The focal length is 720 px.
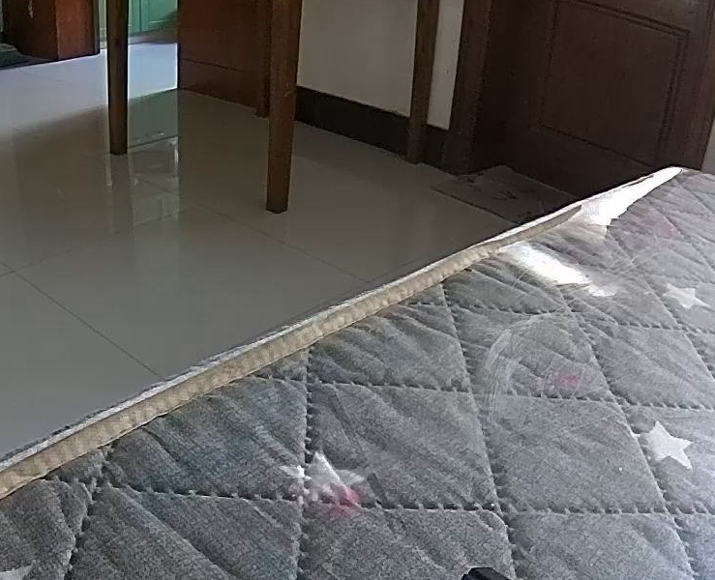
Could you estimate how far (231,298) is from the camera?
160.4 cm

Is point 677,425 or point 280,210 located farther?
point 280,210

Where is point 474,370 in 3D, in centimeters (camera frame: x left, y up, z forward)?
(-4.0, -2.6, 24.4)

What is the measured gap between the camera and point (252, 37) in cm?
288.6

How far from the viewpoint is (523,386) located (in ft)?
0.787

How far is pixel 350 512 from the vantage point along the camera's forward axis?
17.8 centimetres

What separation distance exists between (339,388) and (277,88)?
1.743m

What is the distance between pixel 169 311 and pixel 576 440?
4.575 feet

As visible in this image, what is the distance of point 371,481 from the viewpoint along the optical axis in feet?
0.621

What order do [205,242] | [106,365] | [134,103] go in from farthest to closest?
[134,103]
[205,242]
[106,365]

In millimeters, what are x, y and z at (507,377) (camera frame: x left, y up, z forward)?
(-52, -28, 243)

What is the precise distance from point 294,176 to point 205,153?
37.5cm

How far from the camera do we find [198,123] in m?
2.782

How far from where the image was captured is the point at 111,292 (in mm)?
1569

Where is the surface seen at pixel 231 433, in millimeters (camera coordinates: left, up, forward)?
(35, -40, 199)

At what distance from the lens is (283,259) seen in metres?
1.797

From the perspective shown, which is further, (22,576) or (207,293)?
(207,293)

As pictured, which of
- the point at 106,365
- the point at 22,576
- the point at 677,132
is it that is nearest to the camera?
the point at 22,576

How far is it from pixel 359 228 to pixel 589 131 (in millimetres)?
946

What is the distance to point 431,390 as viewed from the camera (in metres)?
0.230

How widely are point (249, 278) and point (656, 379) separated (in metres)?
1.489

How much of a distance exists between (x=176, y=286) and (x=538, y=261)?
1385mm

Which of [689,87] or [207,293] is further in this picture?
[689,87]
